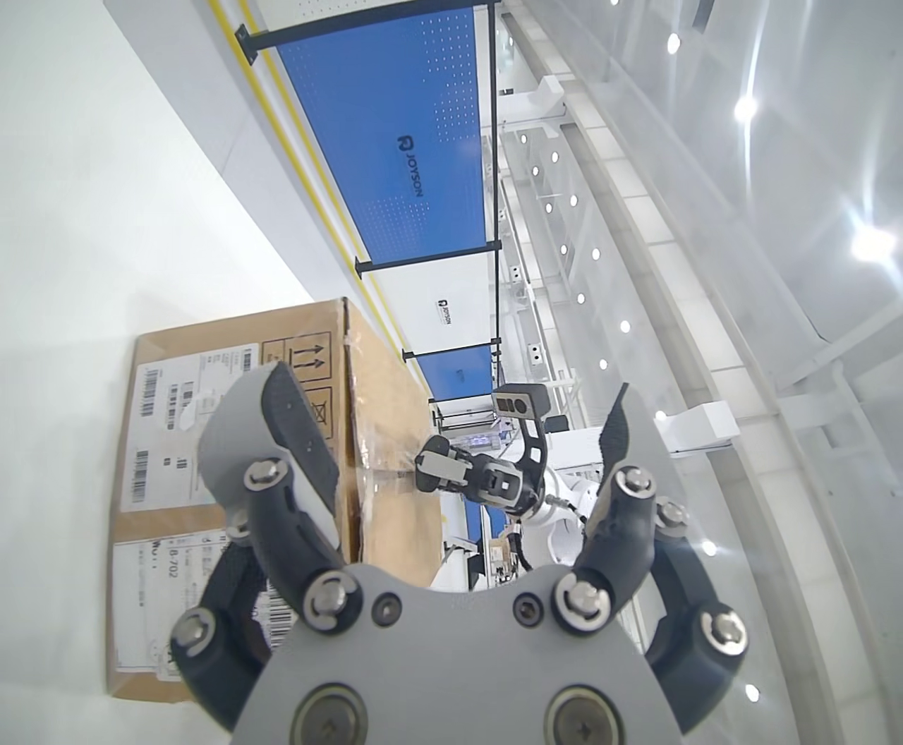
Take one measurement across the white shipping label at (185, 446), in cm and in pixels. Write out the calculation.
Physical size: about 9.9 cm
Opposite edges: (178, 506), (198, 354)
Size in the image = sqrt((198 - 178)^2 + (506 - 354)^2) = 153 px
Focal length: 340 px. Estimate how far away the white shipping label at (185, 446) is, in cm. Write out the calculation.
Distance from the camera = focal length * physical size / size in the image = 340 * 9.9 / 153 = 22.0 cm
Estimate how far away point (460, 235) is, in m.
2.539
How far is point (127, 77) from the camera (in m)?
0.240
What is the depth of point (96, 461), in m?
0.200
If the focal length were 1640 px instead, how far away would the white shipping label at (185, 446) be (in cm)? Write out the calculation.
Distance from the camera = focal length * physical size / size in the image = 1640 * 9.9 / 153 = 106.1 cm
